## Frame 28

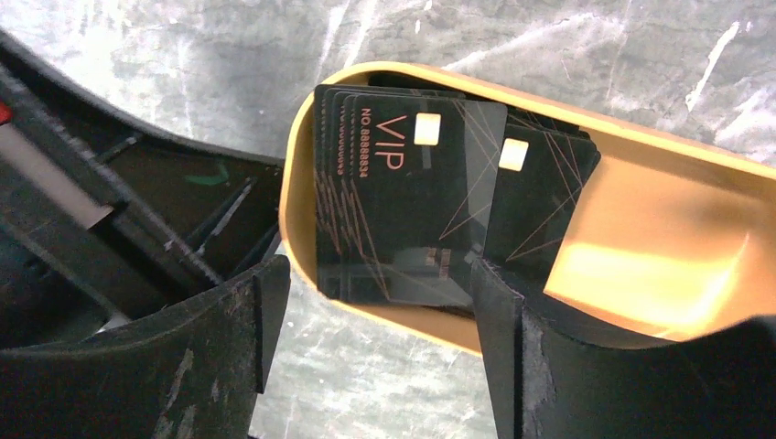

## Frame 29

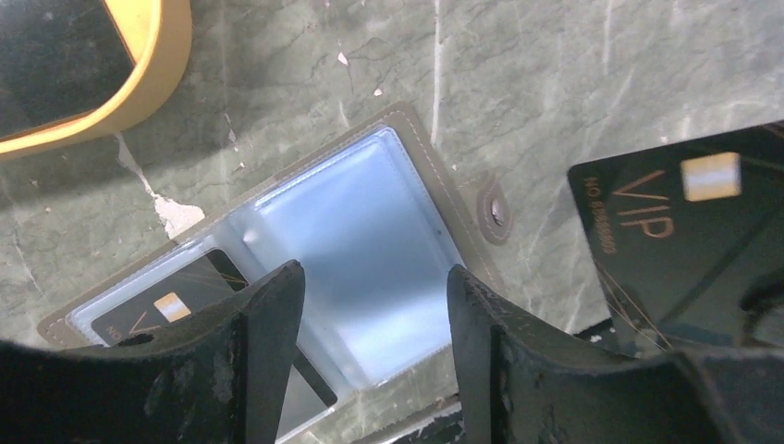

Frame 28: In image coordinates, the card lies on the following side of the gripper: right.
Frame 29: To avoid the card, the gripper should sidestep right.
